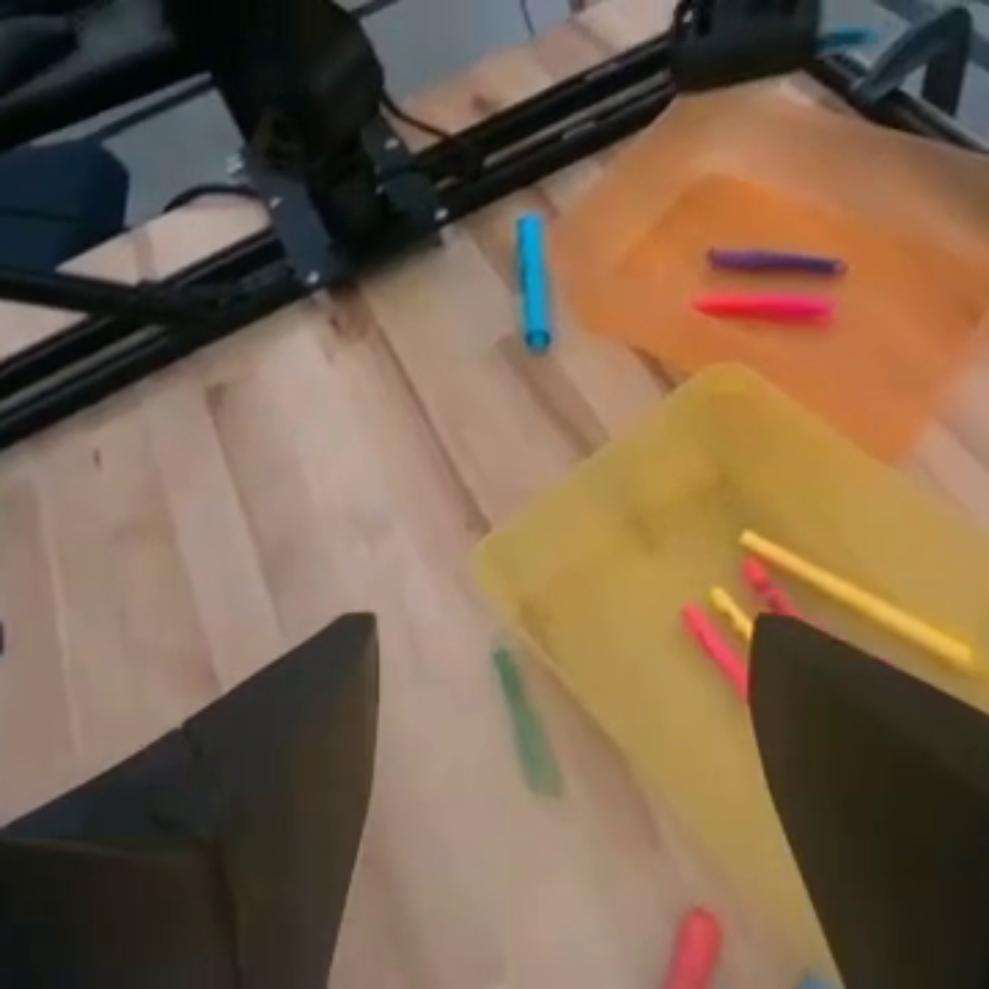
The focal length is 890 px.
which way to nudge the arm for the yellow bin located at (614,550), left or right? Right
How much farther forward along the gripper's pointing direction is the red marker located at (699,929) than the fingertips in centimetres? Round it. 20cm
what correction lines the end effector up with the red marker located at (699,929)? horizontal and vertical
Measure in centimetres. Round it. Right: 8cm, down: 26cm
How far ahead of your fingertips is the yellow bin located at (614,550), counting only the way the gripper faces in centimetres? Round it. 37cm
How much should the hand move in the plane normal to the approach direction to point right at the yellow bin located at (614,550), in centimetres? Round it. Right: 6cm, down: 15cm
